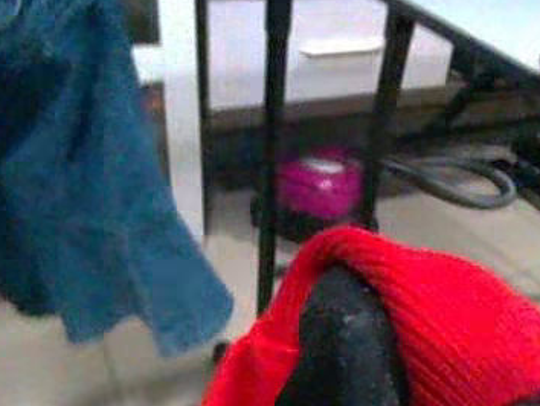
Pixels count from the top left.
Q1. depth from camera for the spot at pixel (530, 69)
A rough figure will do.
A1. 484 millimeters

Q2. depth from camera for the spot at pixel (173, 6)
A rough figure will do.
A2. 1016 millimeters

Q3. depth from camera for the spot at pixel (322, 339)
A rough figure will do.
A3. 67 millimeters

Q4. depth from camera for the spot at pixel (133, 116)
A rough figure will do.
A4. 507 millimeters

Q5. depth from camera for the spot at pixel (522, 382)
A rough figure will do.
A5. 57 millimeters

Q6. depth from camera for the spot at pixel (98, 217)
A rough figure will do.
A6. 534 millimeters

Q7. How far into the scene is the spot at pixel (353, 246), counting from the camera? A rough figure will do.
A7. 80 millimeters

